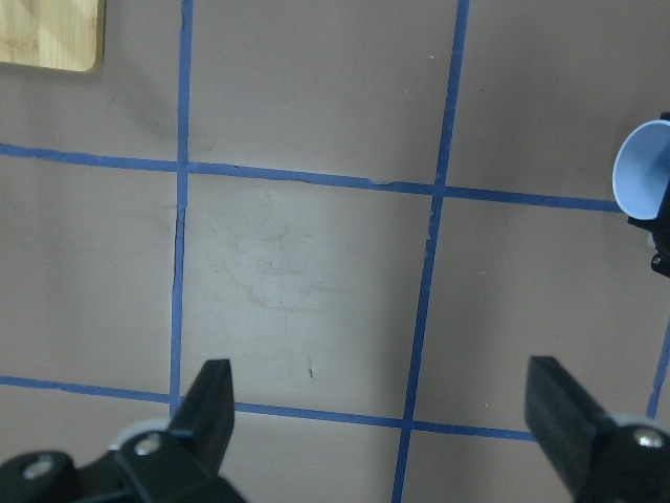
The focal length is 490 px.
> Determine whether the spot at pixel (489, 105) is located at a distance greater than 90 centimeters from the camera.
No
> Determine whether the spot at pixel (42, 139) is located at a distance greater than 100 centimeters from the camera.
No
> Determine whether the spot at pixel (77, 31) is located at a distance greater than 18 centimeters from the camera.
Yes
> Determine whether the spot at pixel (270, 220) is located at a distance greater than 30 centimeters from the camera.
Yes
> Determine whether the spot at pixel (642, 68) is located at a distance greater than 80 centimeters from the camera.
No
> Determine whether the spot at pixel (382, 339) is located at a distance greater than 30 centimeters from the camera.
Yes
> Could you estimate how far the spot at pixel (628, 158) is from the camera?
40.9 centimeters
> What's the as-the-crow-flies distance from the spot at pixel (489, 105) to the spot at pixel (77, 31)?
36.9 centimeters
